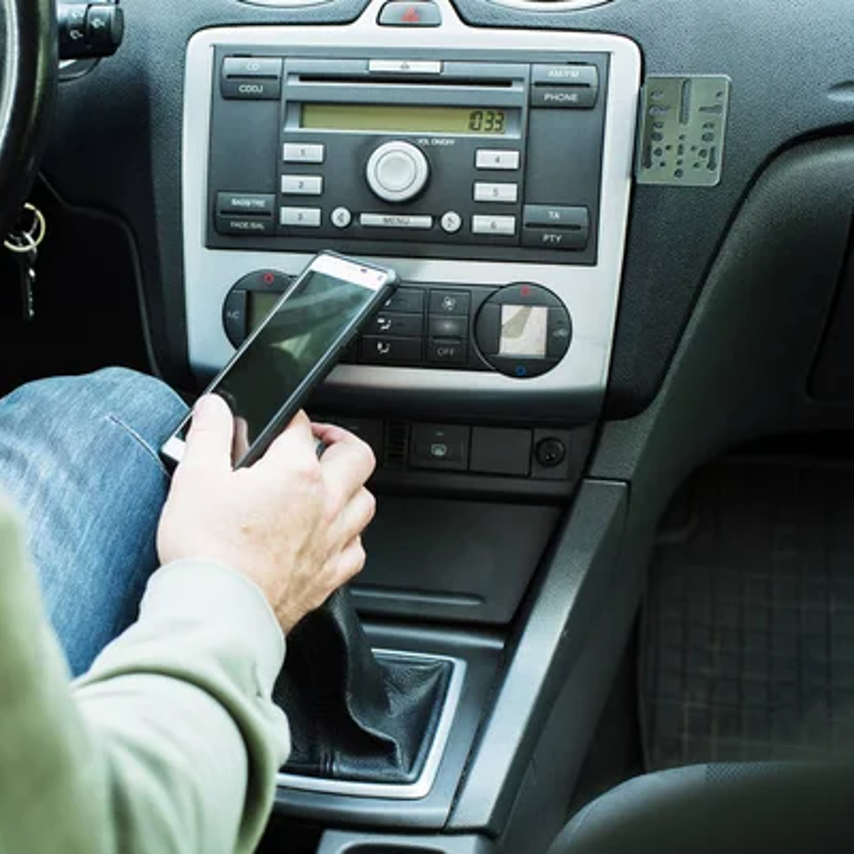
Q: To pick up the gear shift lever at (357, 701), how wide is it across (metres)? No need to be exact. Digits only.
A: 0.11
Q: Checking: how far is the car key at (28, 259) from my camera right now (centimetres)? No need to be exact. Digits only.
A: 146
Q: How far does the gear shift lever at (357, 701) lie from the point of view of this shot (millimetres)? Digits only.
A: 1273
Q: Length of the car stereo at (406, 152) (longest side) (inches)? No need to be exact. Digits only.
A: 9
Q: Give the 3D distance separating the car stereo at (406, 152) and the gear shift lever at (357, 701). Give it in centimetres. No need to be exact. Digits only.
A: 33
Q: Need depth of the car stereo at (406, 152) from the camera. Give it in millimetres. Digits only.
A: 1373
